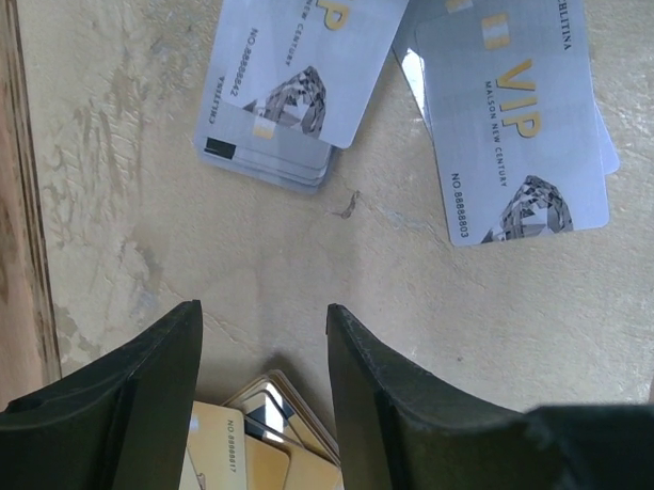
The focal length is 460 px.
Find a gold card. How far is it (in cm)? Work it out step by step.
Pixel: (268, 460)
Opposite edges: (246, 462), (289, 462)
Span in pixels = 289 - 246 = 43 px
Real span ~ 1.9 cm
Distance = focal length * real span / span in pixels = 460 * 1.9 / 43 = 20.3 cm
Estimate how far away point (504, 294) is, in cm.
17.6
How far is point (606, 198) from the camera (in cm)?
16.0
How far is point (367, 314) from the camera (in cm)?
19.5
